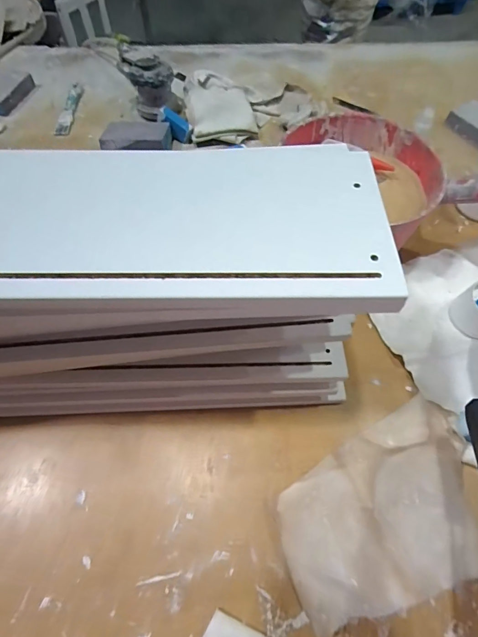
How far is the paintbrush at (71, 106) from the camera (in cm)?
66.4
